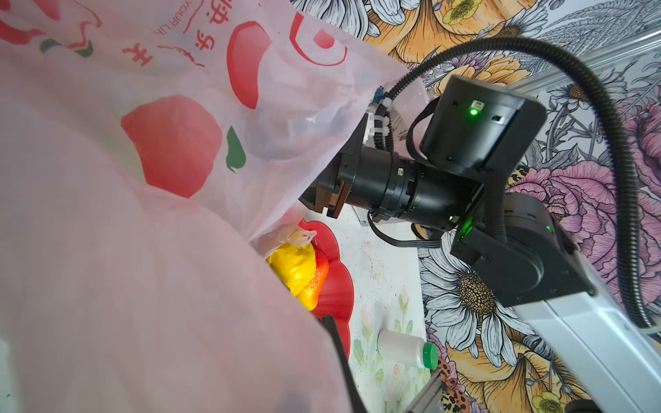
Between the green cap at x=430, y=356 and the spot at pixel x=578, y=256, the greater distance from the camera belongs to the green cap at x=430, y=356.
